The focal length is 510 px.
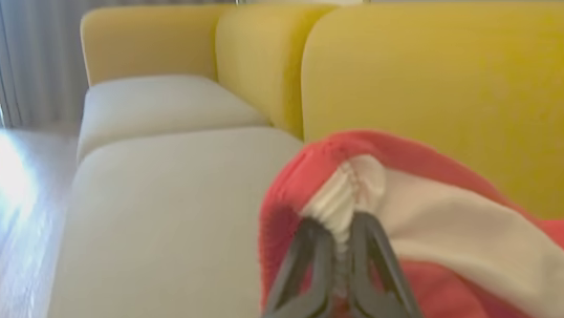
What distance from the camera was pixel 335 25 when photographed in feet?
4.214

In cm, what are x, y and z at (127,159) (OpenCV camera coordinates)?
(-34.6, 0.1, 119.5)

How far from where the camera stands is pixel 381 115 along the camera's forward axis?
39.91 inches

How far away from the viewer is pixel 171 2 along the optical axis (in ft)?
11.245

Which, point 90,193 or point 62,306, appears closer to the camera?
point 62,306

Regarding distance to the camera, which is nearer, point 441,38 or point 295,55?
point 441,38

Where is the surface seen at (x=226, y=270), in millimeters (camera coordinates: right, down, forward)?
(-70, 143, 661)

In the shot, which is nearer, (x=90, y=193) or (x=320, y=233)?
(x=320, y=233)

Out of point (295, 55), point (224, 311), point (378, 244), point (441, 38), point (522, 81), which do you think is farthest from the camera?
point (295, 55)

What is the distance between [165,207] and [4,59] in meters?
2.852

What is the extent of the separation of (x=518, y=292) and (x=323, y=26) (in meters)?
1.290

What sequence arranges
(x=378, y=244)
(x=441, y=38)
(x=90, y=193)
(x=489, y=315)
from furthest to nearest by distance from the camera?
(x=90, y=193) → (x=441, y=38) → (x=489, y=315) → (x=378, y=244)

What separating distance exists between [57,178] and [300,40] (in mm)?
1347

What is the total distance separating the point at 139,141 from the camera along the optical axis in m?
1.345

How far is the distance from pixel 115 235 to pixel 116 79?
1.794m

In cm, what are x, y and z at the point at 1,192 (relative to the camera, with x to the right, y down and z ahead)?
(-112.4, 13.7, 216.0)

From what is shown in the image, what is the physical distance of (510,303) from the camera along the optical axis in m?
0.127

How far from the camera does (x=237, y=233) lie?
0.767 metres

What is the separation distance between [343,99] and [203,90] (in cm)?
102.2

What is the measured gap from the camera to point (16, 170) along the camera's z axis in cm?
243.9

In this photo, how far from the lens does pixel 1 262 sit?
1559mm

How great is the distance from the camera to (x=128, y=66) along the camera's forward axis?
2645mm

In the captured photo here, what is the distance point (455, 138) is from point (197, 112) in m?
1.091
